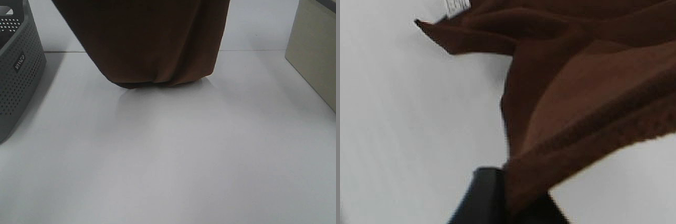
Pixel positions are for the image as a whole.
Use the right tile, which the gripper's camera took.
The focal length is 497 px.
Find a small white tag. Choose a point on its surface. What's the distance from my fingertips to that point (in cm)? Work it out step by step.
Where the fingertips would meet: pixel (502, 204), depth ≈ 12.1 cm
Small white tag: pixel (455, 1), depth ≈ 53.6 cm
Ahead = object depth − fingertip depth = 53.6 − 12.1 = 41.5 cm
Right of the fingertips ≈ -5.1 cm
Down from the fingertips ≈ -10.9 cm
Total distance = √(ahead² + right² + down²) = √(41.5² + (-5.1)² + (-10.9)²) = 43.2 cm
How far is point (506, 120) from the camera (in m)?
0.493
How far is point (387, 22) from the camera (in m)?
0.532
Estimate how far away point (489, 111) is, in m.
0.500
